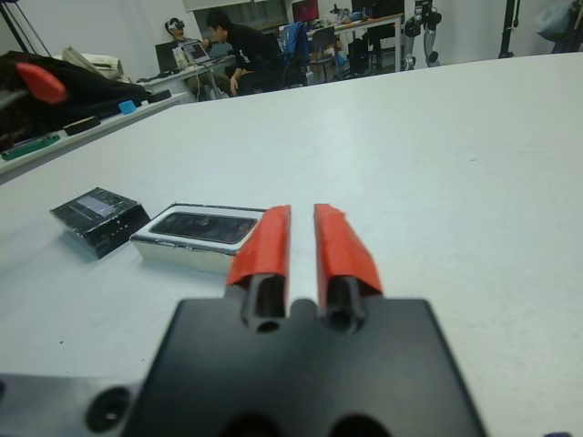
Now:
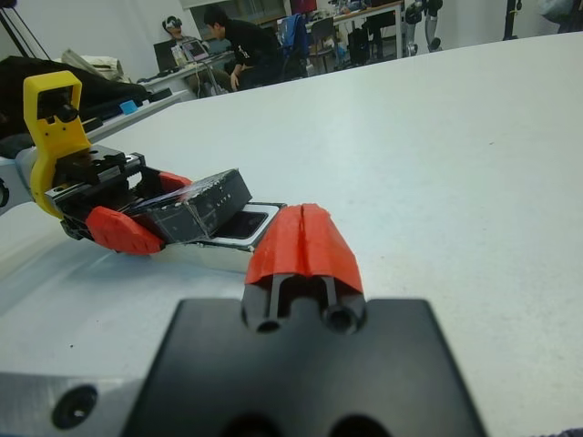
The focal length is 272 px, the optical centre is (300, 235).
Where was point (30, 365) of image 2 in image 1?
[18, 362]
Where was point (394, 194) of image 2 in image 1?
[389, 202]
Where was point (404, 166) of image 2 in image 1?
[399, 175]
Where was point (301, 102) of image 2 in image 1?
[301, 109]
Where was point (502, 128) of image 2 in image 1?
[495, 142]
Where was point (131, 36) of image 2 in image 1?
[133, 37]
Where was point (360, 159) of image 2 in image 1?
[356, 167]
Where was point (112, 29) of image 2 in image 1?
[114, 29]
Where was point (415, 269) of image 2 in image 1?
[407, 277]
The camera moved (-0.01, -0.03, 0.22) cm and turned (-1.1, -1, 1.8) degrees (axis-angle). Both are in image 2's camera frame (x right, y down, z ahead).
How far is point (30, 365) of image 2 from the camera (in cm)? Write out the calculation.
Same point in image 1: (18, 362)
Lens distortion: too large to triangulate
Depth ≈ 15.5 cm
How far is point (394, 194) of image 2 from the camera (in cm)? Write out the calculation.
Same point in image 1: (389, 202)
Lens distortion: small
Corrected for the turn = (389, 202) rotated by (1.1, 1, -1.8) degrees = (393, 194)
Shift in x = 393 - 394 = -1 px, too small to triangulate
Depth ≈ 20.7 cm
